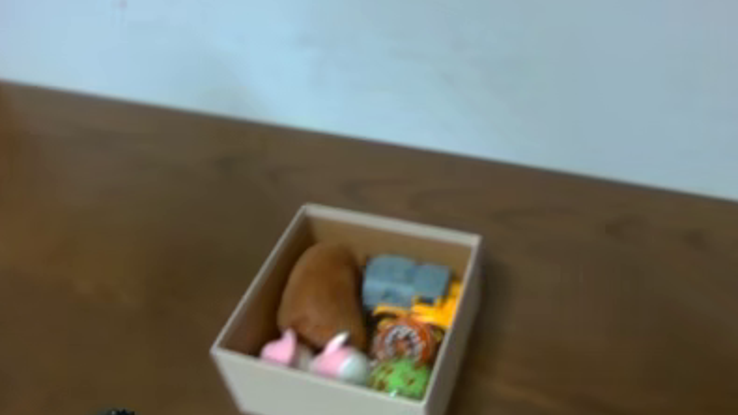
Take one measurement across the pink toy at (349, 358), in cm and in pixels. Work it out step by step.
Actual size ≈ 4.6 cm
Opposite edges: (321, 351), (368, 363)
Size in pixels = √((368 - 321)² + (363 - 351)²) = 49 px
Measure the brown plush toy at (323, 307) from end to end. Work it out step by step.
Actual size ≈ 10.0 cm
Opposite edges: (320, 347), (329, 244)
Size in pixels = √((329 - 320)² + (347 - 244)²) = 103 px
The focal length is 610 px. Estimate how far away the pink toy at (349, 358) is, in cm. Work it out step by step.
Depth = focal length · actual size / size in pixels = 610 · 4.6 / 49 = 57.3 cm
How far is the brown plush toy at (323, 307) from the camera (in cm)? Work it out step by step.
Depth = focal length · actual size / size in pixels = 610 · 10.0 / 103 = 59.2 cm
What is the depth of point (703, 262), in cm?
67.5
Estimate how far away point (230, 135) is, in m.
0.89
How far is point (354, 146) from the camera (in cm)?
85.3
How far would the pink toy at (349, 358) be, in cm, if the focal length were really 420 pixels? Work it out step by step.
Depth = focal length · actual size / size in pixels = 420 · 4.6 / 49 = 39.4 cm
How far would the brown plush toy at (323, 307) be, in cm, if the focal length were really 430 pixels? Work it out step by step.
Depth = focal length · actual size / size in pixels = 430 · 10.0 / 103 = 41.7 cm
